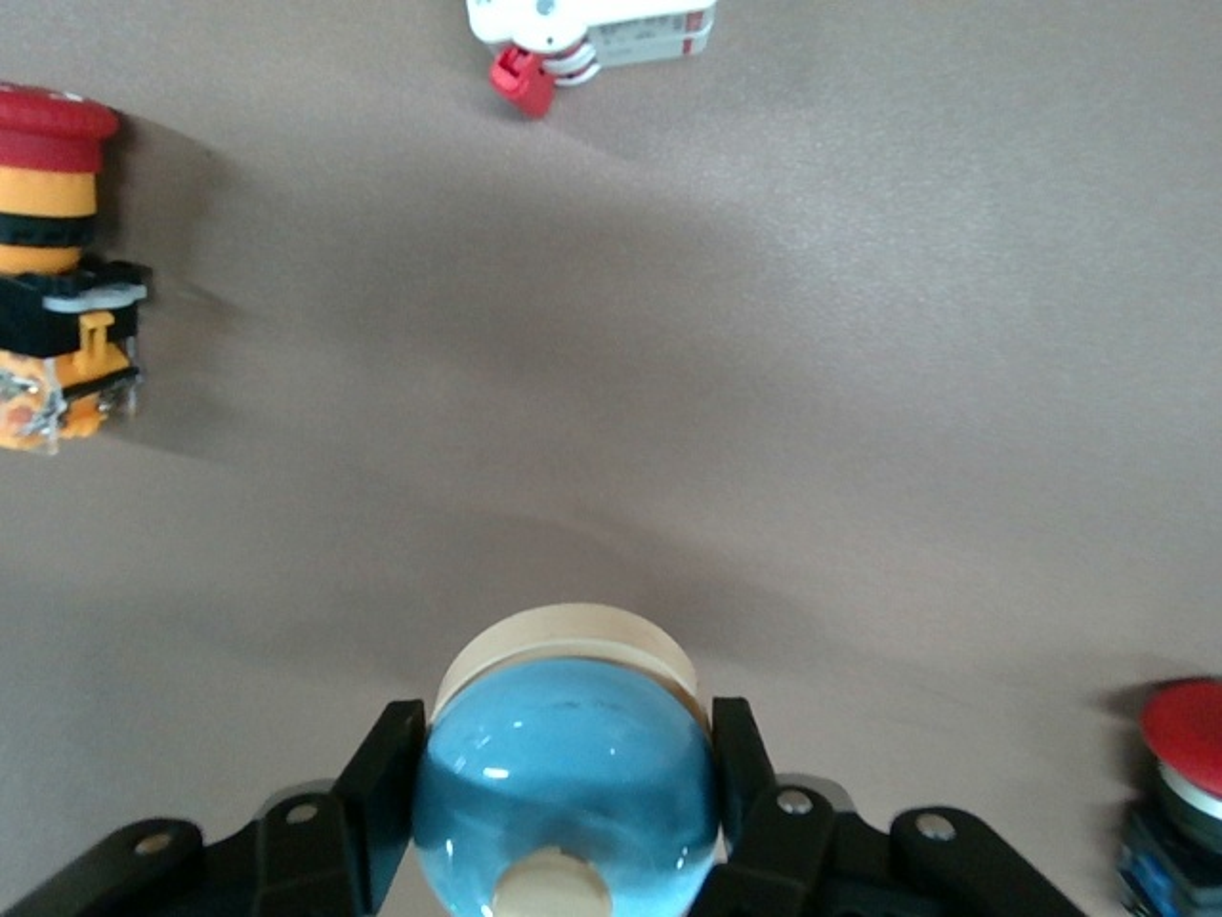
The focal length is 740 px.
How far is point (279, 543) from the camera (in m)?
0.197
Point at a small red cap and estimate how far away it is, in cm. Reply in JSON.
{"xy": [52, 132], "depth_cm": 14.9}
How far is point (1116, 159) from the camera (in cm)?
15.9
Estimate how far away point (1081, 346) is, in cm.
17.1
